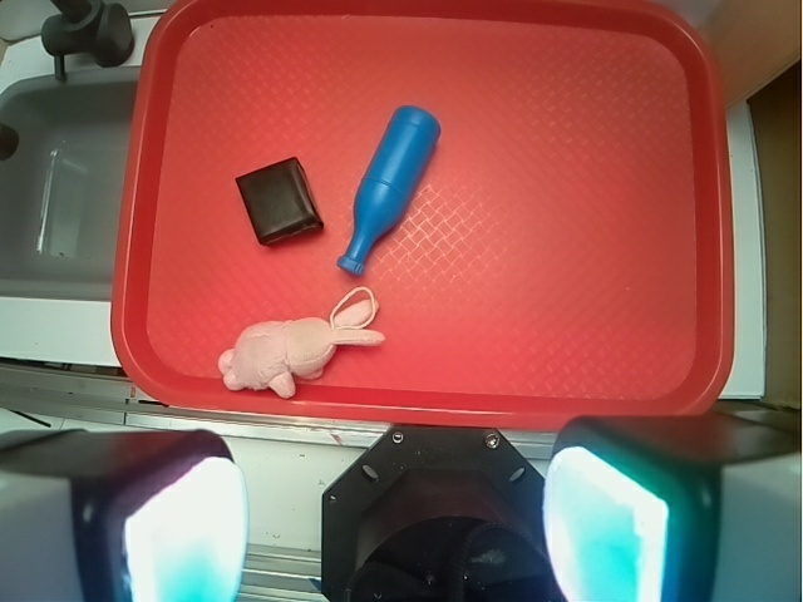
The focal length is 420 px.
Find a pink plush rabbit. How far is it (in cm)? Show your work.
Pixel: (289, 351)
Opposite edges: (223, 378), (367, 326)
Apparent size = √((367 - 223)² + (378 - 326)²) = 153 px
True size ≈ 10.0 cm
Distance from the camera = focal length × true size / apparent size = 420 × 10.0 / 153 = 27.5 cm
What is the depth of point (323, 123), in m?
0.30
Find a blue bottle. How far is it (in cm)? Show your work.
Pixel: (388, 184)
Opposite edges: (347, 272), (424, 111)
Apparent size = √((424 - 347)² + (272 - 111)²) = 178 px
True size ≈ 12.0 cm
Distance from the camera = focal length × true size / apparent size = 420 × 12.0 / 178 = 28.3 cm
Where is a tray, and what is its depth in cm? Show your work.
Pixel: (701, 190)
Opposite edges: (122, 215), (729, 215)
Apparent size = 729 - 122 = 607 px
True size ≈ 42.9 cm
Distance from the camera = focal length × true size / apparent size = 420 × 42.9 / 607 = 29.7 cm
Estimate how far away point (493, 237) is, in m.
0.29
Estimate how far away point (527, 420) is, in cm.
26.3
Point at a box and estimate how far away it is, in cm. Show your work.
Pixel: (281, 200)
Opposite edges: (266, 167), (291, 236)
Apparent size = √((291 - 266)² + (236 - 167)²) = 73 px
True size ≈ 5.1 cm
Distance from the camera = focal length × true size / apparent size = 420 × 5.1 / 73 = 29.3 cm
